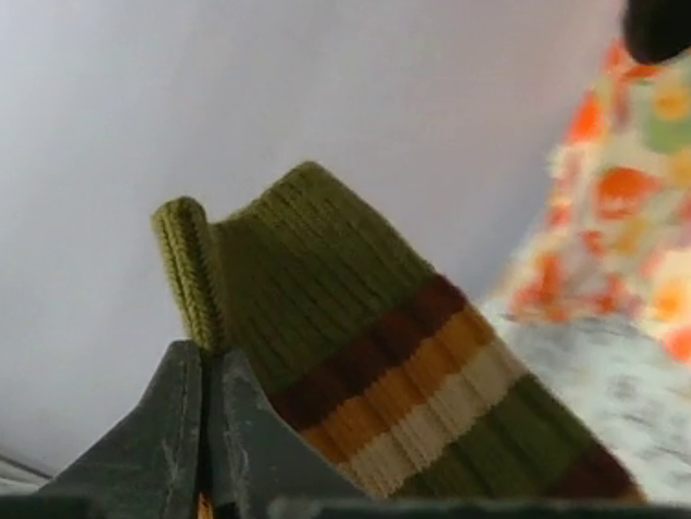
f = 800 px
What's the camera-distance offset of pixel (30, 143) beyond the olive striped sock at (383, 349)? Tell me briefly. -> Around 47 cm deeper.
How far away does pixel (581, 15) sit from the point where this was shot? Tell me briefly. -> Close to 65 cm.
Tell me how far into the scene pixel (220, 116) sits, measured from the camera. Tell me briefly. -> 65 cm.
Work out how far pixel (272, 248) is from the camera's viewpoint. Tell me briefly. -> Roughly 17 cm.
